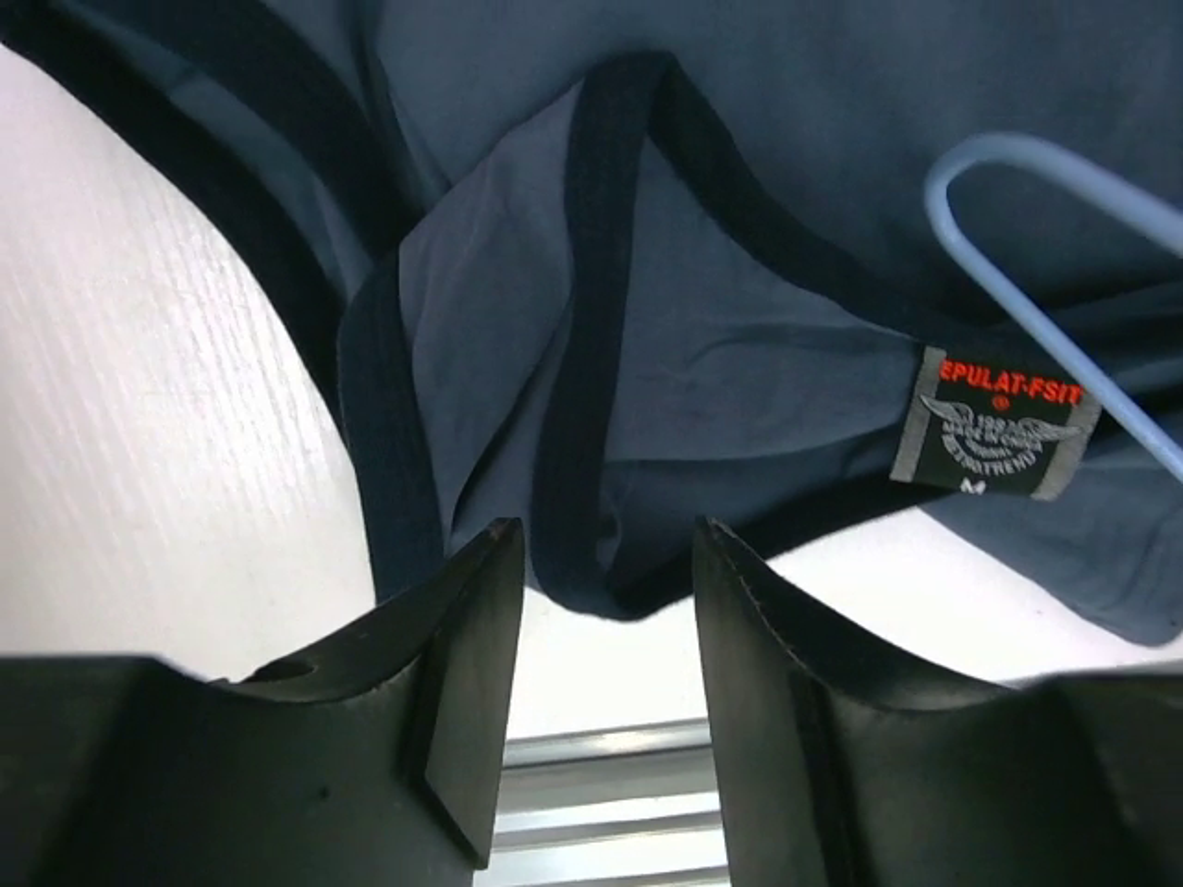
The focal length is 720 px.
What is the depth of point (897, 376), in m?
0.18
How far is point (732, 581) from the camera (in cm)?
10.8
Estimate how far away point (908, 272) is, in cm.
17.8
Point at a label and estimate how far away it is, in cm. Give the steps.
Location: (991, 425)
Opposite edges: (985, 492), (1012, 367)
Size in pixels = √((1012 − 985)² + (492 − 367)²) = 128 px
True size ≈ 3.3 cm
Distance from the camera = focal length × true size / size in pixels = 720 × 3.3 / 128 = 18.6 cm
